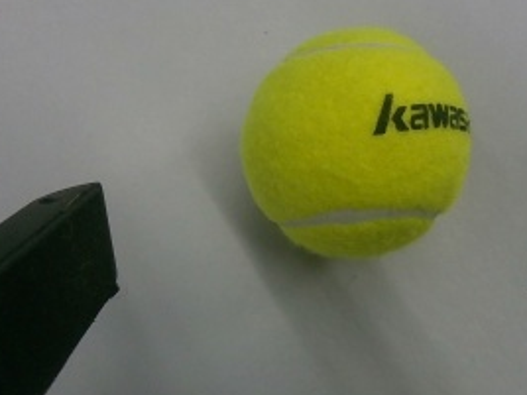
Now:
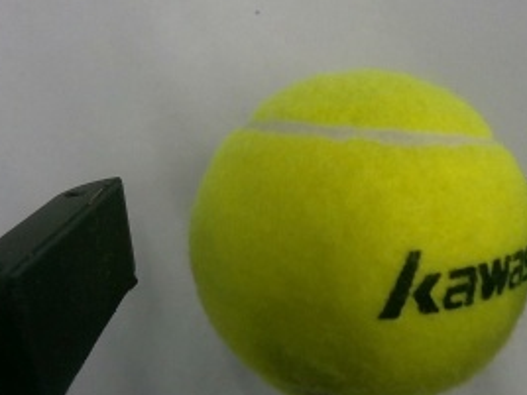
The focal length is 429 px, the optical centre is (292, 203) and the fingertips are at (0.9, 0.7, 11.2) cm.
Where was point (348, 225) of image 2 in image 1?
[349, 84]
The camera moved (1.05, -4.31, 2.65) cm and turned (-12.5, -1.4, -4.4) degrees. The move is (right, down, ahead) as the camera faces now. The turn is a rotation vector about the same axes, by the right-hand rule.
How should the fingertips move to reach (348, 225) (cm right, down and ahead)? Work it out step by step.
In image 1: (349, 84)
Lens distortion: small
Corrected for the turn = (349, 84) rotated by (12.5, 1.4, 4.4) degrees = (379, -20)
Disparity in y = -20 - 225 = -245 px
Pixels from centre = -20 - 203 = -223 px
Depth = (focal length × move down - pixels from centre × move ahead) / disparity = (429 × (-4.31) - (-223) × 2.65) / (-245) = (-1848.99 - (-590.95)) / (-245) = -1258.04 / (-245) = 5.1 cm
Right of the camera = (x - centre x) × depth / focal length = (348 - 292) × 5.1 / 429 = 0.7 cm
Down from the camera = (y - centre y) × depth / focal length = (225 - 203) × 5.1 / 429 = 0.3 cm
From the fingertips = (right, down, depth) - fingertips = (0.7, 0.3, 5.1) - (0.9, 0.7, 11.2) = (-0.2, -0.4, -6.1) cm
Is that point where the fingertips would close? no
